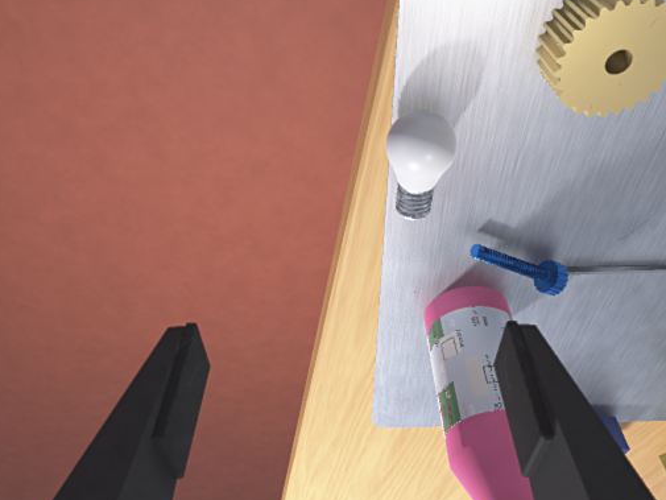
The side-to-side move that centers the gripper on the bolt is 106 millimetres right.
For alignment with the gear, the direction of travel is right.
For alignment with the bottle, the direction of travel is right.
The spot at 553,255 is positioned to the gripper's right.
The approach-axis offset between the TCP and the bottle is 63 millimetres.
